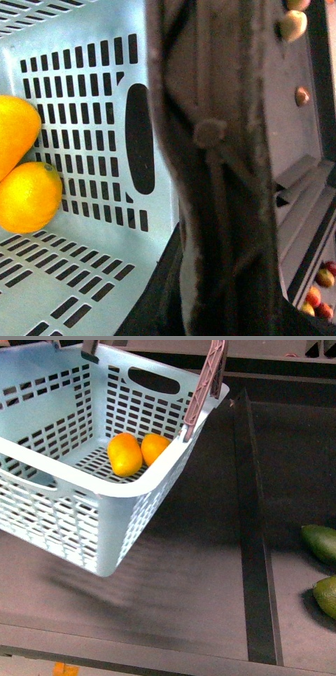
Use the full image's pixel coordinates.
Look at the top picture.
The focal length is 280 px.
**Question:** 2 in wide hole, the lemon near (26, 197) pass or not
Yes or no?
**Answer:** no

